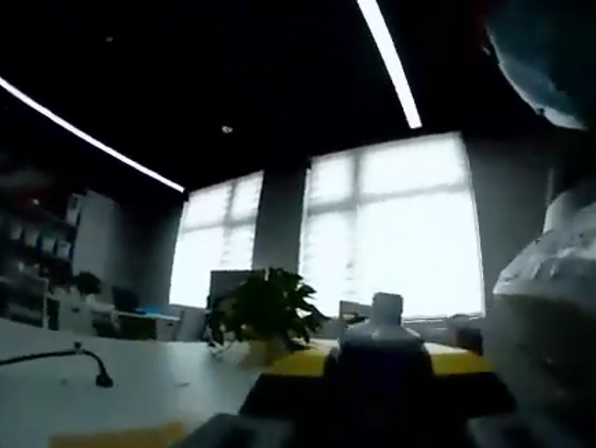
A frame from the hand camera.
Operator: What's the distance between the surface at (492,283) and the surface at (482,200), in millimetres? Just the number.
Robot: 787
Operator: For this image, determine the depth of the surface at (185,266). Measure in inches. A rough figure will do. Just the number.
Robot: 165
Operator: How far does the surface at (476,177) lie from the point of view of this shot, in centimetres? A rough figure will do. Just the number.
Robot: 236
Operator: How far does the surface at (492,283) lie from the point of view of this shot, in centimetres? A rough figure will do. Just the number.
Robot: 200
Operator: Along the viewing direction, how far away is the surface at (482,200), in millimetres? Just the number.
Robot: 2264
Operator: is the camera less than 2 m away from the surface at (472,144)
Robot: no
